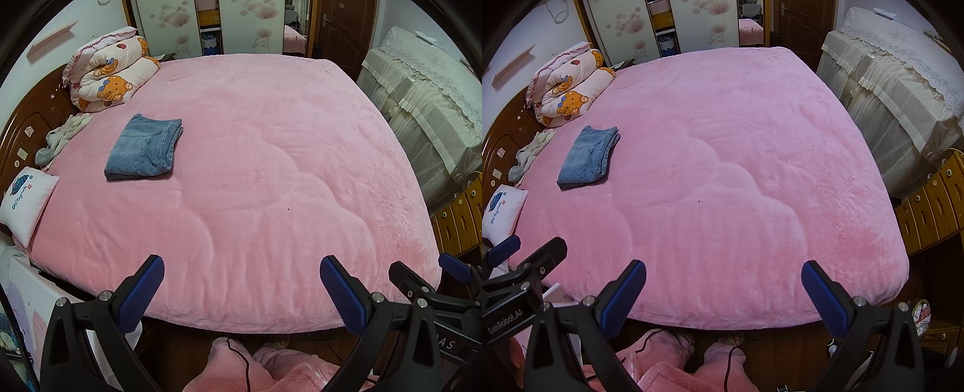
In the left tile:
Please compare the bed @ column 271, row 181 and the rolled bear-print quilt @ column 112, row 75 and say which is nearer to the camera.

the bed

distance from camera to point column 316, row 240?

44.5 centimeters

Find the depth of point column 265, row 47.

158.1 centimeters

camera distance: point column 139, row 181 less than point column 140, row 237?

no

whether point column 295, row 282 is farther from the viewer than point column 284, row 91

no

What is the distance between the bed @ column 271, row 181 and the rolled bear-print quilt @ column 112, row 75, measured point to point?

126.1 centimeters

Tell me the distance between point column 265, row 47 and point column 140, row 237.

229.4 centimeters

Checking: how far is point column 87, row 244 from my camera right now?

45.1 centimeters

